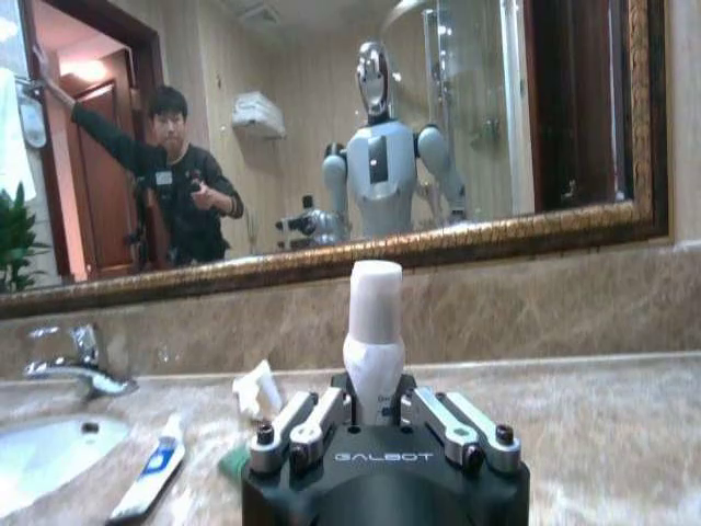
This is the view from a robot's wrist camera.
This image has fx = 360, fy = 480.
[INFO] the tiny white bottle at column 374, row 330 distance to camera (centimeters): 18.5
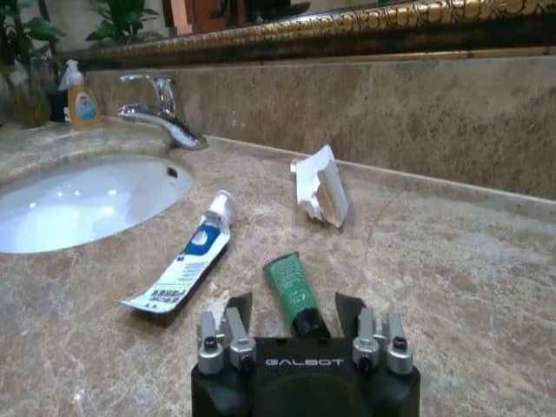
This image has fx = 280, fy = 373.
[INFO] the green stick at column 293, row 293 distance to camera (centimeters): 22.0
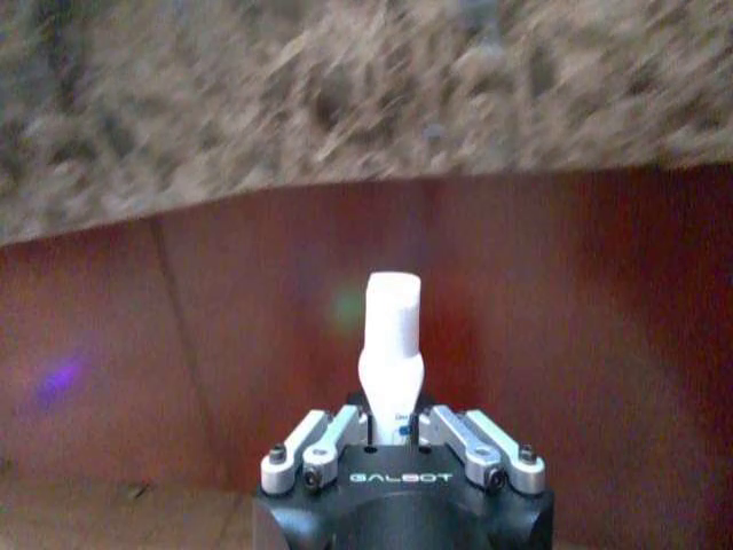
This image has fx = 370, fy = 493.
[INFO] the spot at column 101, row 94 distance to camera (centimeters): 29.5
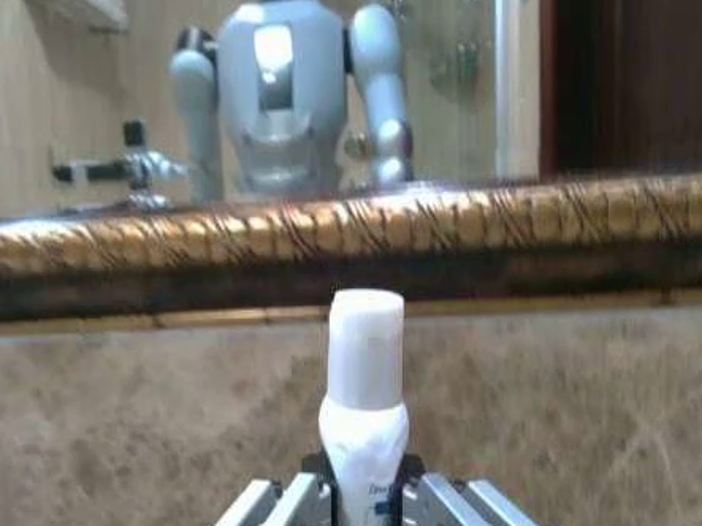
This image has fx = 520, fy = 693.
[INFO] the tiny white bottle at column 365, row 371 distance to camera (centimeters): 18.2
